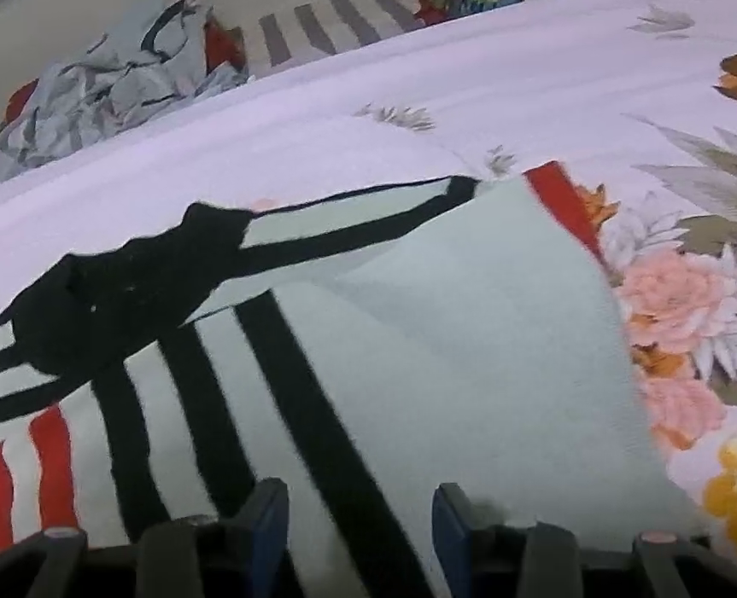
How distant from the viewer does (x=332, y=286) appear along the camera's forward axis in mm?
282

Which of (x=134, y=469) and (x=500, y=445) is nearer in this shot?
(x=500, y=445)

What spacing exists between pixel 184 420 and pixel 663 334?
0.638 feet

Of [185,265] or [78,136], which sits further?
[78,136]

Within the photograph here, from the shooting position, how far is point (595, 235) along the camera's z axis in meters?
0.266

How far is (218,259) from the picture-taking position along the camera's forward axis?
0.330 m

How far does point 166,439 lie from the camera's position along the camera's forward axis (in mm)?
242

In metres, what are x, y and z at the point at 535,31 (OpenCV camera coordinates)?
(0.127, -0.206, 0.448)

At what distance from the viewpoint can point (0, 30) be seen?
1537 mm

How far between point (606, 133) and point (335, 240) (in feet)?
0.545

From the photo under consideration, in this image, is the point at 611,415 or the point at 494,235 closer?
the point at 611,415

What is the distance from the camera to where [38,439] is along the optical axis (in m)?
0.257

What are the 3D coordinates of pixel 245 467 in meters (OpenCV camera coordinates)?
(-0.045, 0.061, 0.224)

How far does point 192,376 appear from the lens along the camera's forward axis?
0.863ft

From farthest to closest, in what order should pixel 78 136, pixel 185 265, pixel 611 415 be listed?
pixel 78 136 > pixel 185 265 > pixel 611 415

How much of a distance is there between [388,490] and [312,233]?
0.158 meters

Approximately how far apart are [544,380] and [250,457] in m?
0.110

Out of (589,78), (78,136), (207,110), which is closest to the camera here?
(589,78)

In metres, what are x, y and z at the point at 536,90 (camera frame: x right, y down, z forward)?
(0.107, -0.135, 0.386)

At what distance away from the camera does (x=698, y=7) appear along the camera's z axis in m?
0.429

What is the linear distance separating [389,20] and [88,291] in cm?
124.7

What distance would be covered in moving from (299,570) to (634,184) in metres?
0.240

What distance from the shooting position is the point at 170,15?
1337 millimetres
